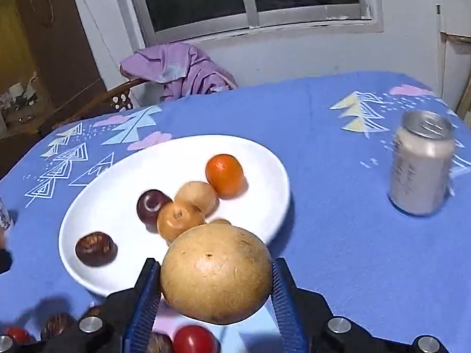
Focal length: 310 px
After turning this image 90 degrees to the left, is the plate at pixel (109, 211) in the bottom or top half?
bottom
Taking the top-left corner as the origin, which would have the minimum y pixel coordinate, the smooth tan pear or the dark plum?
the dark plum
Which side edge, left or right, could the dark plum reach only after the longer sideways trip?
right
If the goal is to get the dark plum farther from the photo's vertical midline, should I tap its left or right side?
right
Sweeping upward from the bottom border of the picture, would the smooth tan pear be reached before the dark plum?
yes
